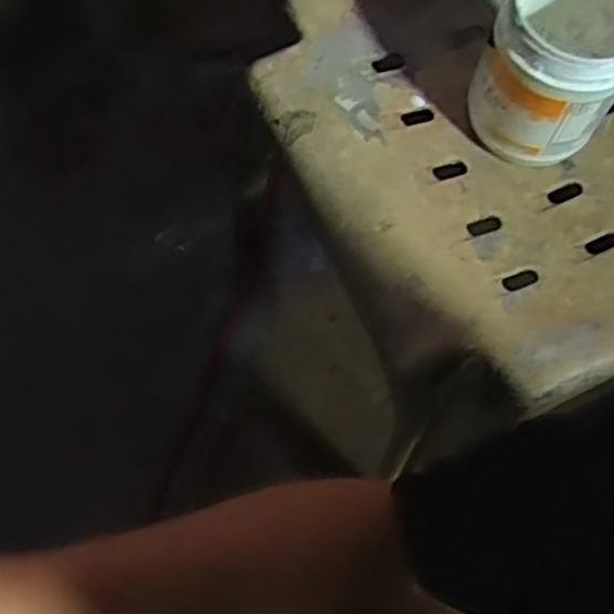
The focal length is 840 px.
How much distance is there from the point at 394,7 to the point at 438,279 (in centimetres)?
23.3

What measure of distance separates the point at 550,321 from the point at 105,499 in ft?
2.154

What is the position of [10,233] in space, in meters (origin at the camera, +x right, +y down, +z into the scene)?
(-0.344, -0.086, 0.991)

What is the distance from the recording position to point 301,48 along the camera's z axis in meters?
0.641

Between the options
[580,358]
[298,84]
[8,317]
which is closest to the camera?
[580,358]

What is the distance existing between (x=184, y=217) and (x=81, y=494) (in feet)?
1.167

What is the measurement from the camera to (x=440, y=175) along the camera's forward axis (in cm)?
62.8

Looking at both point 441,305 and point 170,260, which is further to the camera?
point 170,260

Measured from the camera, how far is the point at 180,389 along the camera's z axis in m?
1.019

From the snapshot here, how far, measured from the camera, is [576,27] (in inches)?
23.93

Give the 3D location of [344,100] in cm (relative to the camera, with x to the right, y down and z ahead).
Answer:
(2.8, -15.4, 62.5)

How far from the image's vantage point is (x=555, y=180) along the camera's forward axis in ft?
2.105

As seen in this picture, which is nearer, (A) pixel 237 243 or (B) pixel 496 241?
(B) pixel 496 241

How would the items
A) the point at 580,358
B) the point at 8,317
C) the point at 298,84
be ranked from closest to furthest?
the point at 580,358 → the point at 298,84 → the point at 8,317

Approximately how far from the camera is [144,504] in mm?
1045

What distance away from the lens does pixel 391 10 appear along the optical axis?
66.0cm

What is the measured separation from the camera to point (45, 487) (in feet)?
3.370

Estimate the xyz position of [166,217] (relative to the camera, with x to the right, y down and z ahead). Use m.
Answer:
(-0.171, -0.109, 1.026)

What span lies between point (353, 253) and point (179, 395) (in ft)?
1.636

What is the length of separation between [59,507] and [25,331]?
215 mm

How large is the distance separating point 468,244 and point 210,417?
0.508m

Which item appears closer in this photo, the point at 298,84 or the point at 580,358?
the point at 580,358

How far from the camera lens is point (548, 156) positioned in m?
0.625
